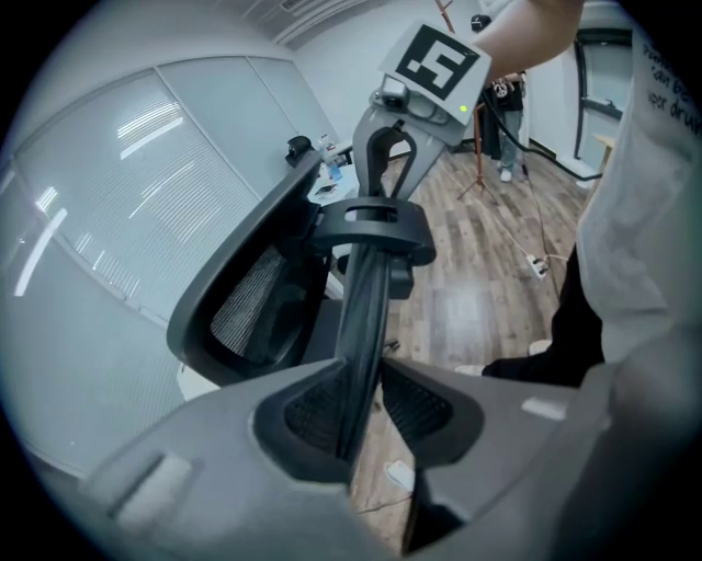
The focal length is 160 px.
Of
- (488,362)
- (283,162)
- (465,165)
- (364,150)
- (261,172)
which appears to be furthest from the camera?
(465,165)

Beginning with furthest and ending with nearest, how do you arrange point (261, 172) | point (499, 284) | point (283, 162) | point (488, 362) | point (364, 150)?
point (283, 162) > point (261, 172) > point (499, 284) > point (488, 362) > point (364, 150)

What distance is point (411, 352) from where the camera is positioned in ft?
3.512

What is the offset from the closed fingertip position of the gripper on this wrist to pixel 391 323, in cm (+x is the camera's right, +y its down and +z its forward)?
(26.6, 29.1, 114.4)

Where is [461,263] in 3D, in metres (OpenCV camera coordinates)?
(0.884, -0.138, 1.250)

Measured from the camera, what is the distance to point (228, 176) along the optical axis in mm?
1001

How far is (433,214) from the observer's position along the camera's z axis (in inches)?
66.86

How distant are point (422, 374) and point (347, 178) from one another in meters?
1.271

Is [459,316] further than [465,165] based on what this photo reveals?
No

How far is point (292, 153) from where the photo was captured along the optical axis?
1505 mm

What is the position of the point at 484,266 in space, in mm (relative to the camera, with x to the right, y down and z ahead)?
(1034, -106, 1137)

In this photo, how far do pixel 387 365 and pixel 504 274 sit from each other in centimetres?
145.8

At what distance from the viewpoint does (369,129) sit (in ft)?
0.467

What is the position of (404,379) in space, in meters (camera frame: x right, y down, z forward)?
(0.028, 0.058, 0.085)

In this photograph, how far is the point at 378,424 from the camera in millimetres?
885

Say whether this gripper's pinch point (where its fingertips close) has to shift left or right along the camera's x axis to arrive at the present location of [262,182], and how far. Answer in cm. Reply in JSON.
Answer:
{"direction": "left", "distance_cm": 88.9}

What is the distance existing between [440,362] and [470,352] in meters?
0.205

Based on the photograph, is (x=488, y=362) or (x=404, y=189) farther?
(x=488, y=362)

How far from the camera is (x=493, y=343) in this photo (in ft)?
2.782

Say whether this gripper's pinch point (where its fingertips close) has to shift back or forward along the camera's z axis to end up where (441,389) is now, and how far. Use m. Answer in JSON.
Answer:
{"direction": "back", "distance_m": 0.048}

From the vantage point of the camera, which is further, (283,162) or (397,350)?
(283,162)

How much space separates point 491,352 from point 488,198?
1.649m

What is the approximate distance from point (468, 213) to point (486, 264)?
69.5 cm

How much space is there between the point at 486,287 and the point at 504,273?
8.03 inches

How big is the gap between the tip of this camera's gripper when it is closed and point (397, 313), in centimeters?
123.1

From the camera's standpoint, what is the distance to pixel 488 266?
1.120 metres

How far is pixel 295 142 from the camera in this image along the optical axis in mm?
1469
